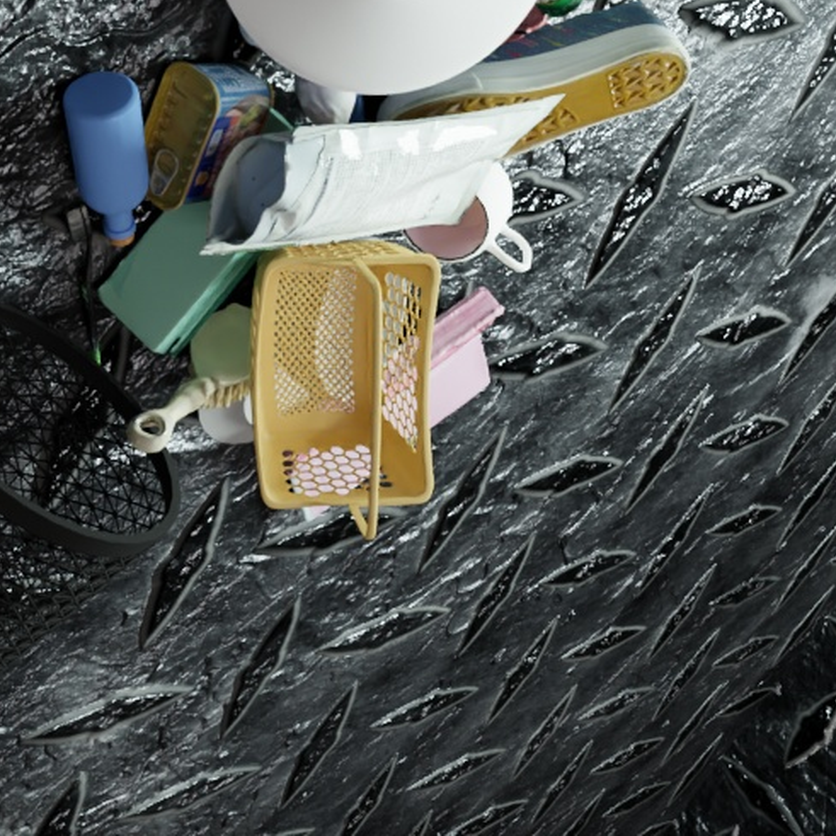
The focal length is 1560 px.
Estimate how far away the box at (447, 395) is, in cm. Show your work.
Edge pixels: (479, 287), (317, 519)
True size across the view ≈ 25.7 cm
Size in pixels = √((479 − 317)² + (519 − 287)²) = 283 px
Distance from the camera = focal length × true size / size in pixels = 1560 × 25.7 / 283 = 141.7 cm
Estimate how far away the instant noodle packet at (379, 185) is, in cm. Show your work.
Edge pixels: (202, 251), (559, 96)
True size across the view ≈ 26.9 cm
Size in pixels = √((559 − 202)² + (251 − 96)²) = 389 px
Distance from the camera = focal length × true size / size in pixels = 1560 × 26.9 / 389 = 107.9 cm
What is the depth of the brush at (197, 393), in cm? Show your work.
Edge pixels: (248, 307), (143, 453)
True size across the view ≈ 12.9 cm
Size in pixels = √((248 − 143)² + (453 − 307)²) = 180 px
Distance from the camera = focal length × true size / size in pixels = 1560 × 12.9 / 180 = 111.8 cm
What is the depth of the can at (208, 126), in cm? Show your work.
Edge pixels: (178, 61), (178, 206)
True size across the view ≈ 9.7 cm
Size in pixels = 206 − 61 = 145 px
Distance from the camera = focal length × true size / size in pixels = 1560 × 9.7 / 145 = 104.4 cm
